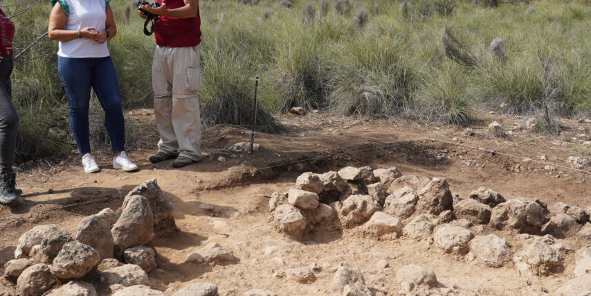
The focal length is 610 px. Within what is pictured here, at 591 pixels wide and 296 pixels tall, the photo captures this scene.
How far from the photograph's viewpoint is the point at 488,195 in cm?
383

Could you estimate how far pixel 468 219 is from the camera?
3.66 m

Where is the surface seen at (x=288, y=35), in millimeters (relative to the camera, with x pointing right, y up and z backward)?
(-95, 1545, -8284)

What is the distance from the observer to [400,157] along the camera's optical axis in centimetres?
536

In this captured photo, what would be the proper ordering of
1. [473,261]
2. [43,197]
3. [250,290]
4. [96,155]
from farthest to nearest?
[96,155] → [43,197] → [473,261] → [250,290]

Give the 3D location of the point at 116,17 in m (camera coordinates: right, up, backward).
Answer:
(-4.12, 3.01, -14.27)

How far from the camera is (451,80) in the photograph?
6700mm

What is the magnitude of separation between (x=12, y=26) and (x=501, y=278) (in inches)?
130

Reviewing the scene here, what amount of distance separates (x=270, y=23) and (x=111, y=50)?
12.0 feet

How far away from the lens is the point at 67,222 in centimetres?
379

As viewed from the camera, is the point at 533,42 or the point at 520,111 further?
the point at 533,42

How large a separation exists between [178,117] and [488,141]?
2.95m

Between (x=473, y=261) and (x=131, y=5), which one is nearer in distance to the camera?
(x=473, y=261)

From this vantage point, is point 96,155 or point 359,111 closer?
point 96,155

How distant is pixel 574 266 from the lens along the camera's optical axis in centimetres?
307

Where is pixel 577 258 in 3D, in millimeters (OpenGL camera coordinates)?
(1477, -577, -3092)

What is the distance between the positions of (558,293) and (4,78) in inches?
136

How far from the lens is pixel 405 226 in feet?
12.1

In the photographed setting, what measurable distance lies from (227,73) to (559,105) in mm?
3813

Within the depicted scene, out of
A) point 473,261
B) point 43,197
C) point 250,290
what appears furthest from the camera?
point 43,197

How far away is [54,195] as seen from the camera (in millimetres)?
4179

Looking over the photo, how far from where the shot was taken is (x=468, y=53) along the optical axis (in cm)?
904

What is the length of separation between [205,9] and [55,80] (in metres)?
10.7
